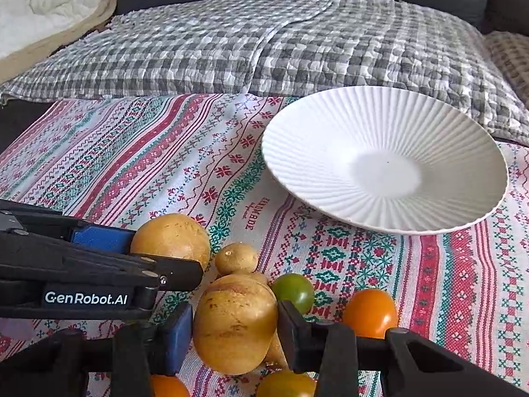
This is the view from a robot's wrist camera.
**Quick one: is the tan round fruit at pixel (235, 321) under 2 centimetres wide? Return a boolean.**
false

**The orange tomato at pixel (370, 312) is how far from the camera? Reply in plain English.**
Looks like 17.4 centimetres.

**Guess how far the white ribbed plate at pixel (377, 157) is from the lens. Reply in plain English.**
Looks like 29.1 centimetres.

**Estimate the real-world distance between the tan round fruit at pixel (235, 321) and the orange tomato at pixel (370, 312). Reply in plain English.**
My estimate is 8.9 centimetres.

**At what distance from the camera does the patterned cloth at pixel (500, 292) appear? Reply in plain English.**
I'd estimate 17.4 centimetres.

